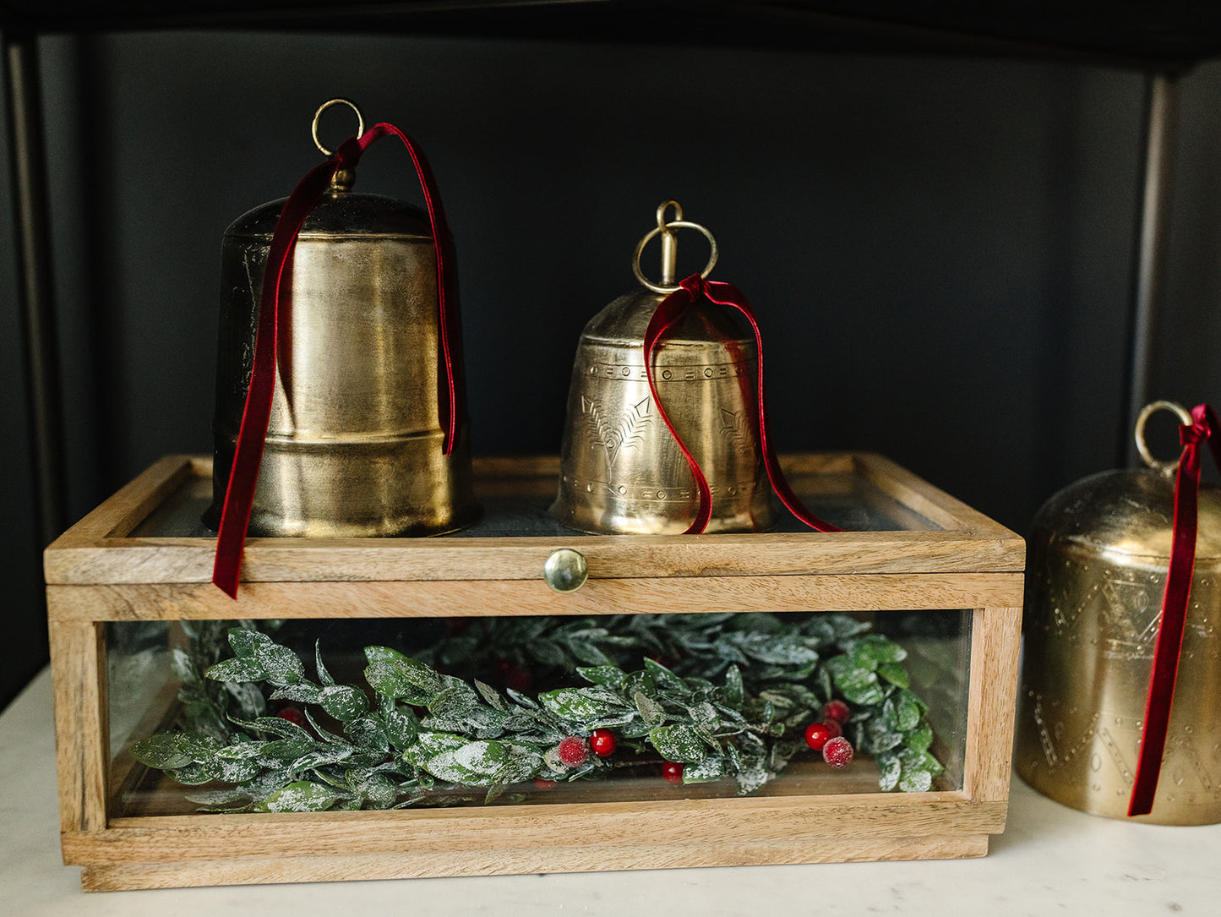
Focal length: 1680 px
the wooden display box at pixel (507, 579) distance from lens: 607 mm
the red velvet ribbon at pixel (271, 332) distance from viewpoint: 622 mm
point-to-point distance the brass bell beside wooden box at pixel (347, 368)–the brass ring loop at pixel (667, 228): 138 mm
point (728, 413) observed depth: 662 mm
